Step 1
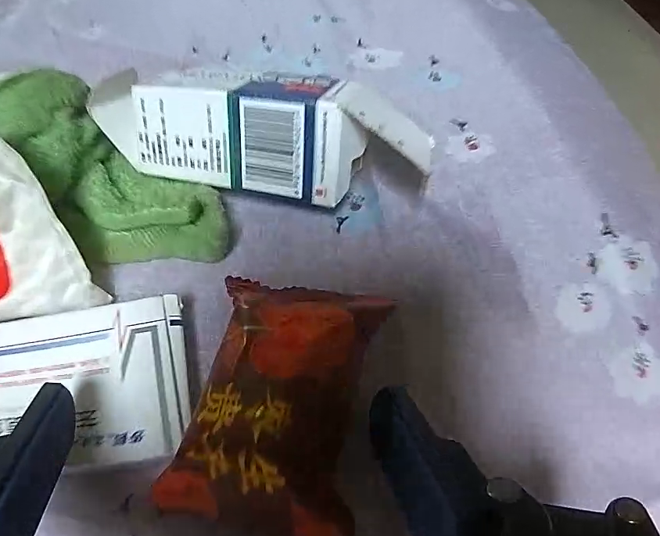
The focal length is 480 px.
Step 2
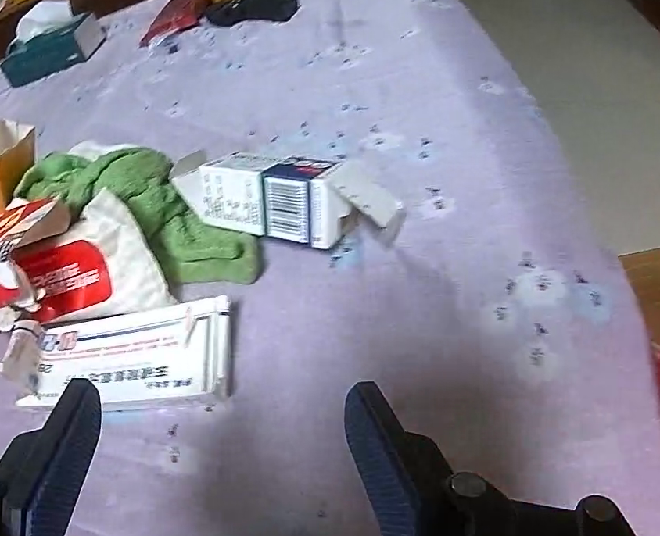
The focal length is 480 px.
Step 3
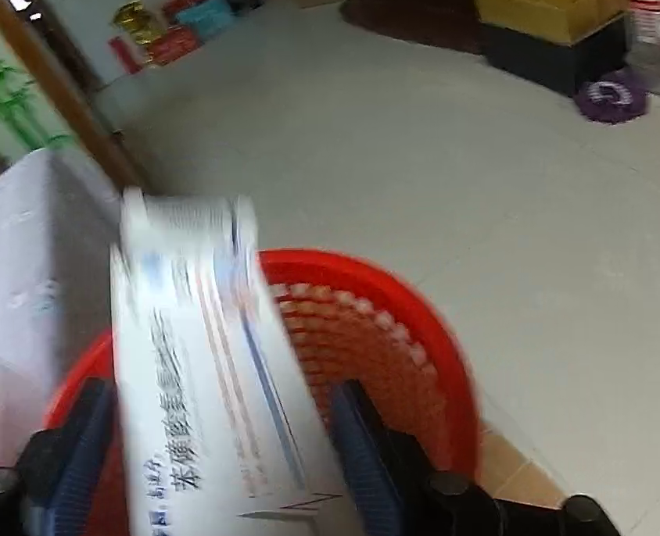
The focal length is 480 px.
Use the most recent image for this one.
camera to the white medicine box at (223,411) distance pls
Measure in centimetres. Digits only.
11.4
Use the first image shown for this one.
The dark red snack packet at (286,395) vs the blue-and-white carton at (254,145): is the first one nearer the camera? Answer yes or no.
Yes.
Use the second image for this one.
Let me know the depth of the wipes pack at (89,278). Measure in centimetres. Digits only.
23.7
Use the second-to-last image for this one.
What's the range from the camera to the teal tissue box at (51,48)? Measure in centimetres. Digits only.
54.1
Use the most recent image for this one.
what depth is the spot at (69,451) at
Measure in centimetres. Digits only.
8.2
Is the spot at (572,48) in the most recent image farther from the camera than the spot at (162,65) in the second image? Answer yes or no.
Yes.
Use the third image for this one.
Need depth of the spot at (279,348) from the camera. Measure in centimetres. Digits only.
12.8
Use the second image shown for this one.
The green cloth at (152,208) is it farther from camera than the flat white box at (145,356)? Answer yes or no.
Yes.
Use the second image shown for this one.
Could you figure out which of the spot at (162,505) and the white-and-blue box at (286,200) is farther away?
white-and-blue box at (286,200)
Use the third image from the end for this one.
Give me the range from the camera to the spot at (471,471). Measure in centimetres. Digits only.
8.2
